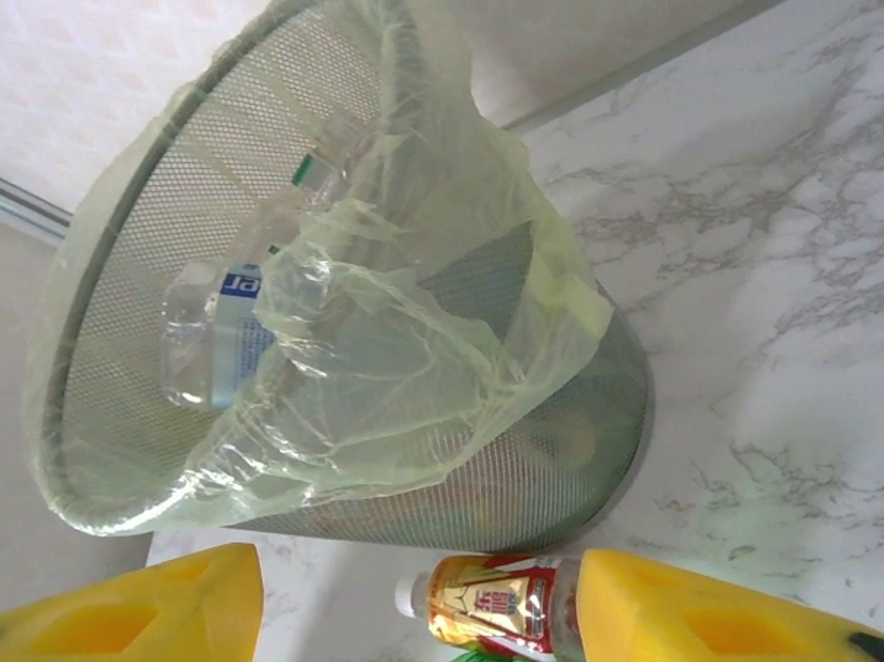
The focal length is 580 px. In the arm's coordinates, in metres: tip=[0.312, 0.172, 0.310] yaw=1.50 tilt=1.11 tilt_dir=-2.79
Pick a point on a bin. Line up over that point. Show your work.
Bin: at (534, 439)
Going straight down, the gripper lands at: (794, 654)
Gap right in the picture ≈ -0.063 m
Gap up in the picture ≈ 0.091 m
Picture right, in the arm's axes = (cos(yaw), sin(yaw)) = (cos(1.50), sin(1.50)) = (0.071, 0.997)
Picture up, in the arm's axes = (-sin(yaw), cos(yaw)) = (-0.997, 0.071)
Move = gap right * picture right + gap up * picture up = -0.063 * (0.071, 0.997) + 0.091 * (-0.997, 0.071) = (-0.095, -0.056) m
New position = tip + move = (0.312, 0.172) + (-0.095, -0.056) = (0.217, 0.116) m
Length of the move = sqrt((-0.095)^2 + (-0.056)^2) = 0.110 m
Lined up already (within 0.02 m)? 0.110 >= 0.02, so no
